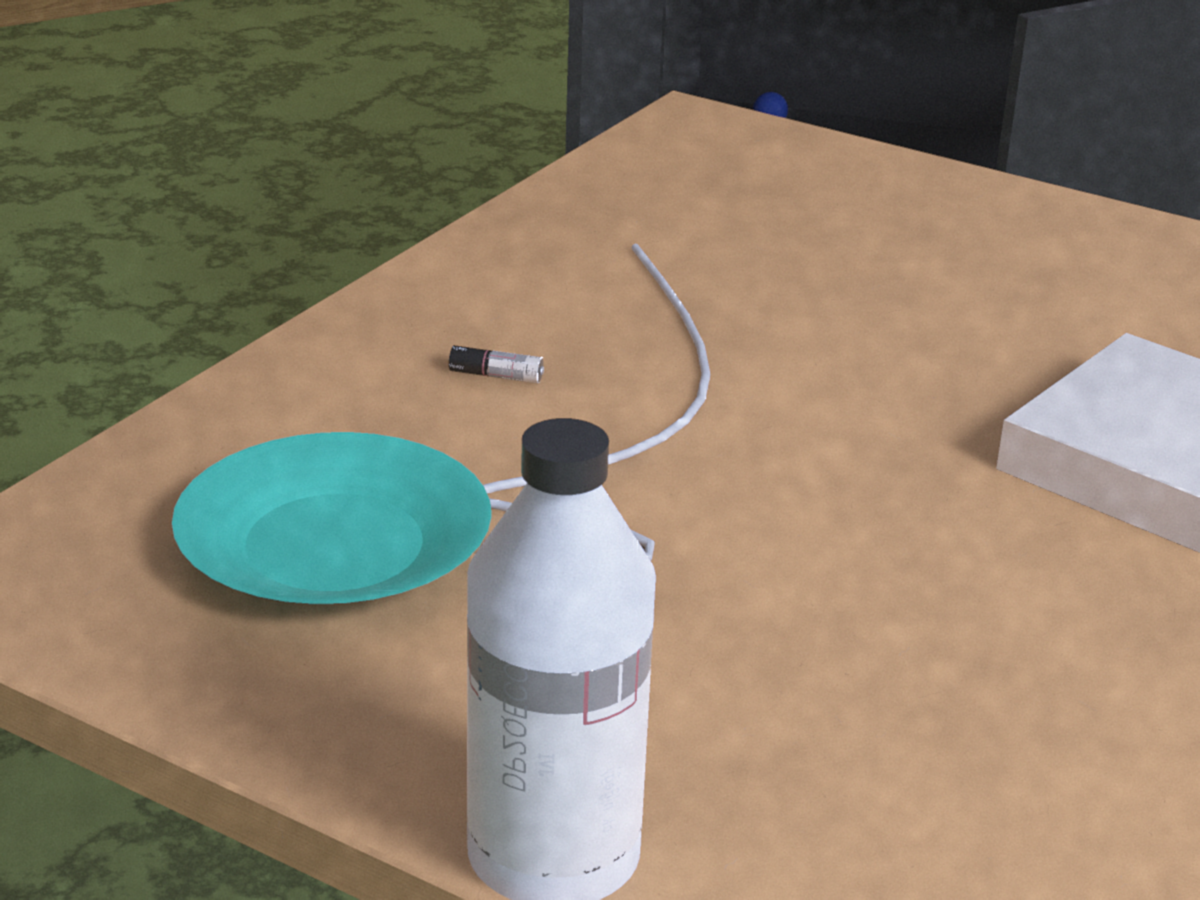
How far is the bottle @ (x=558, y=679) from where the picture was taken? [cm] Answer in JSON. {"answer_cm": 70.7}
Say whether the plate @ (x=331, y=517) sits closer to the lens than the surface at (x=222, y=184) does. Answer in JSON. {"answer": true}
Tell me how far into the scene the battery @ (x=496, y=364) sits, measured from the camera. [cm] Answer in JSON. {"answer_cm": 110.1}
